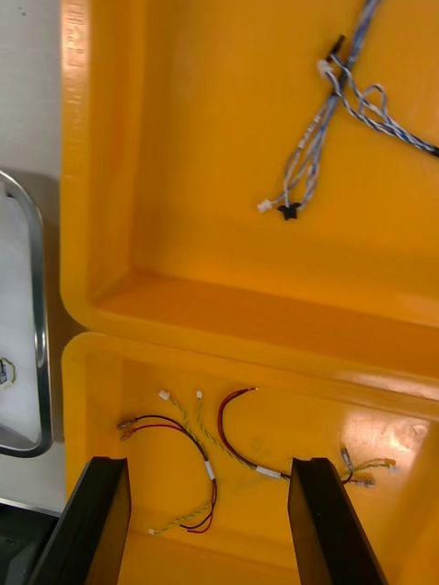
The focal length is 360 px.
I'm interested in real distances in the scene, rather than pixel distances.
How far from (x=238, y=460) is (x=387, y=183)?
0.26 metres

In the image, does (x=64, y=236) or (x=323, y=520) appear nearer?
(x=323, y=520)

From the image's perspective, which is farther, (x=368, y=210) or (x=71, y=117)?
(x=368, y=210)

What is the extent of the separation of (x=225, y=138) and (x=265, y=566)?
1.387ft

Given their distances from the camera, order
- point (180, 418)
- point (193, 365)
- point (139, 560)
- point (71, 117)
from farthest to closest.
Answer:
point (139, 560) → point (180, 418) → point (193, 365) → point (71, 117)

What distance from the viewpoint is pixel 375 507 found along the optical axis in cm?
33.8

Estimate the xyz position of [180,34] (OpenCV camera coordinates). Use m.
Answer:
(-0.023, -0.154, 0.214)

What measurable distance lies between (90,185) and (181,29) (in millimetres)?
112

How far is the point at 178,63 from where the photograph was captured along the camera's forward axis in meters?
0.22

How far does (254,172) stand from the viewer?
23.9 centimetres

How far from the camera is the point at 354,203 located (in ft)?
0.78

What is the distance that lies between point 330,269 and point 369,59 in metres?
0.13

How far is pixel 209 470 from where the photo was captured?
0.34 meters

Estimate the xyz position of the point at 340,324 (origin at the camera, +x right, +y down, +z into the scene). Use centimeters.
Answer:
(8.3, 2.2, 24.9)

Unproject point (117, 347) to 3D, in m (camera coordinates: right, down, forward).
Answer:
(-0.064, 0.035, 0.226)

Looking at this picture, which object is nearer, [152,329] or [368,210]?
[152,329]

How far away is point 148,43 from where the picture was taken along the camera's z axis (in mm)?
217

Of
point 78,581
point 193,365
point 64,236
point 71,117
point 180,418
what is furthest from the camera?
point 180,418

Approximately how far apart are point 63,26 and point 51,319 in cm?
20.9

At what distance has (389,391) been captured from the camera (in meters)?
0.22

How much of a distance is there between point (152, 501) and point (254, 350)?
255 millimetres

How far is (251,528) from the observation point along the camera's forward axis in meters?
0.37

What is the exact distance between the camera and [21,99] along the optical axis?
0.782ft
